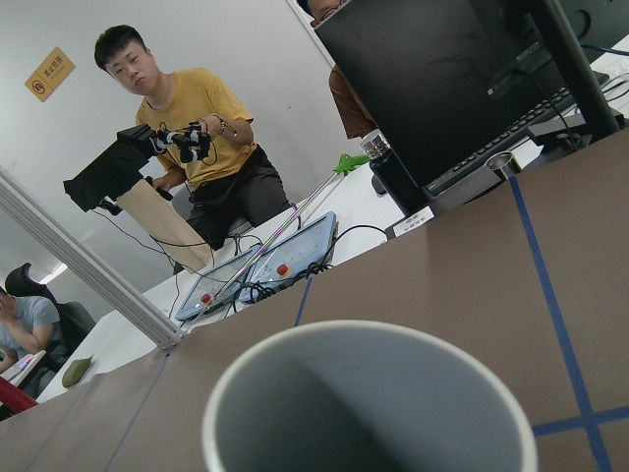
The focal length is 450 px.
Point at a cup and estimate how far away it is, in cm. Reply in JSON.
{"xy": [344, 395], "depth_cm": 17.3}
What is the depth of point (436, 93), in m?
0.720
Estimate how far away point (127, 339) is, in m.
1.692
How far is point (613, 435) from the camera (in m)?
0.350
